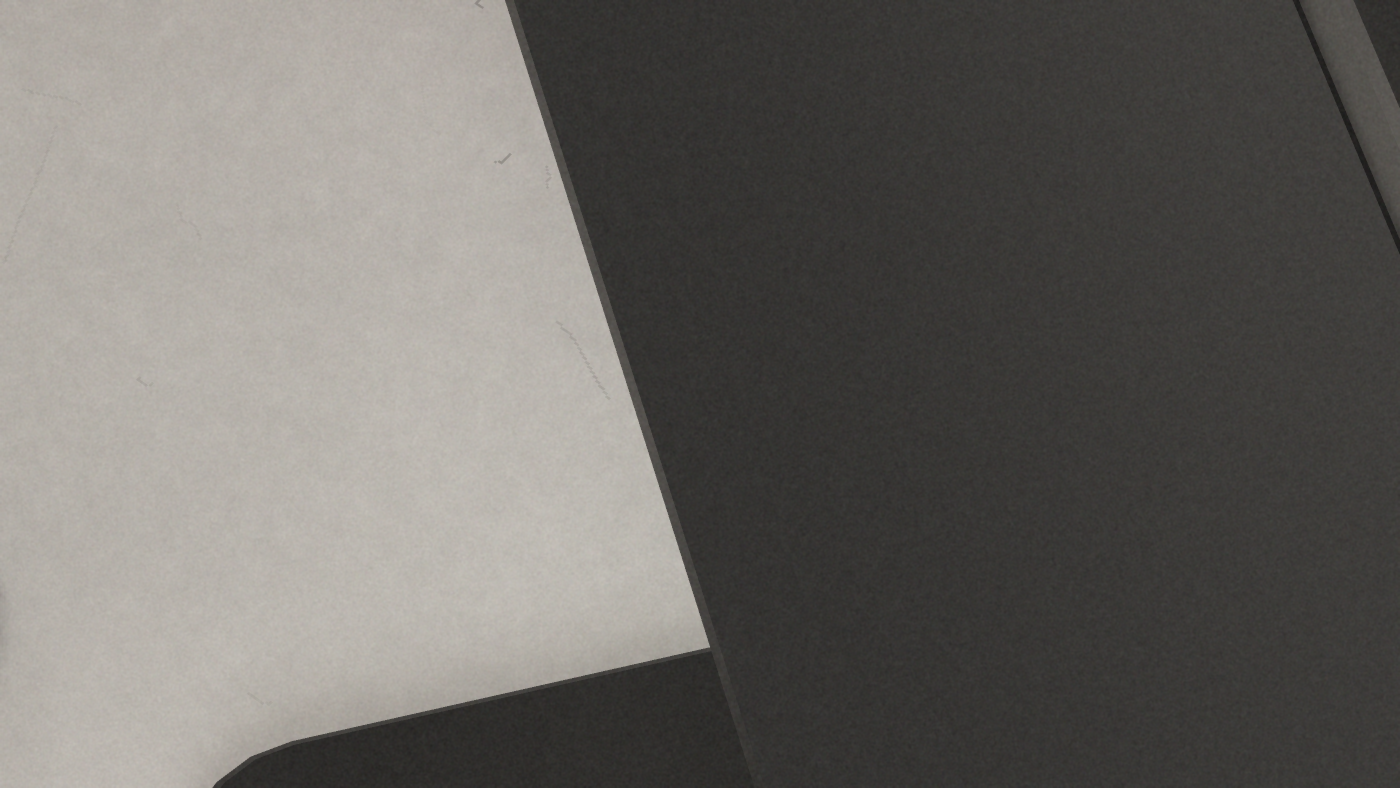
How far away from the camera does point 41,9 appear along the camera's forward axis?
1062mm

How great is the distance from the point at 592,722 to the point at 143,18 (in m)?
0.192

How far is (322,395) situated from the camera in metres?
1.012

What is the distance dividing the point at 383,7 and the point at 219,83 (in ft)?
0.123

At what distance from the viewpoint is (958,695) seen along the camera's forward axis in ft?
2.079

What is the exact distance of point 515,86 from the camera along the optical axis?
1.054m

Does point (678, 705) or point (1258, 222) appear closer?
point (1258, 222)

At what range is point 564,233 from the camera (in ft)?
3.391

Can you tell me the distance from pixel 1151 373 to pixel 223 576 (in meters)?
0.499

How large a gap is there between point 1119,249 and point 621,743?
45.8 cm

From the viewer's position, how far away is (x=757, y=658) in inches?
30.47

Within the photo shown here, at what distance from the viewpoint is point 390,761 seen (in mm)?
956

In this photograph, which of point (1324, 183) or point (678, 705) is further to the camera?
point (678, 705)

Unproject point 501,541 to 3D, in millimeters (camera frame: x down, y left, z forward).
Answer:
(28, 37, 994)

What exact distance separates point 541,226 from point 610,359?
0.034m

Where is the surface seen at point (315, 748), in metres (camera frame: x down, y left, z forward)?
(0.064, 0.069, 0.957)

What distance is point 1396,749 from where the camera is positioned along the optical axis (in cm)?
45.3

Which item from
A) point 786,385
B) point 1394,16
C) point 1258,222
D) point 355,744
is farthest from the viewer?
point 355,744

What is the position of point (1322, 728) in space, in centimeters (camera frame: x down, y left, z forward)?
(3.0, -5.6, 47.5)

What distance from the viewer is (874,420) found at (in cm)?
64.9

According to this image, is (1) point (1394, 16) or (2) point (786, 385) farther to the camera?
(2) point (786, 385)

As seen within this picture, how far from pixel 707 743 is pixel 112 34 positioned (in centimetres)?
20.6

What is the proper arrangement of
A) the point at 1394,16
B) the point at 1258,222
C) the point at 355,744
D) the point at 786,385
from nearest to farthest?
the point at 1394,16, the point at 1258,222, the point at 786,385, the point at 355,744
